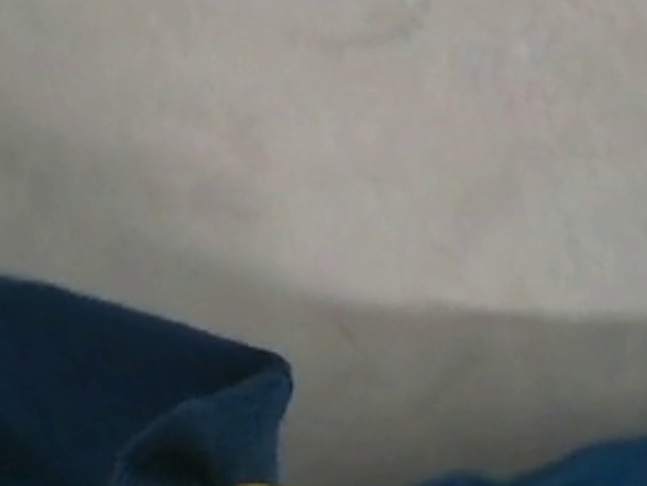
Guess how far the surface at <405, 435> is from the lens.
[a] 36.8 cm [b] 8.9 cm [c] 18.1 cm [d] 4.4 cm
Answer: [a] 36.8 cm
Checking: how far is the surface at <92, 380> from my camera right now?
[a] 50.9 cm [b] 27.4 cm
Answer: [b] 27.4 cm
By how much does the camera's distance to the surface at <474, 450> exceed its distance to the surface at <26, 78>?
[a] 22.3 cm [b] 101.3 cm [c] 47.6 cm [d] 10.5 cm
Answer: [d] 10.5 cm
How far is the surface at <400, 266> from where the picture was taken?
[a] 37.1 cm [b] 92.6 cm [c] 23.5 cm [d] 58.6 cm
Answer: [a] 37.1 cm
the depth at the surface at <556, 340>?
[a] 16.0 cm [b] 25.9 cm [c] 42.2 cm
Answer: [c] 42.2 cm
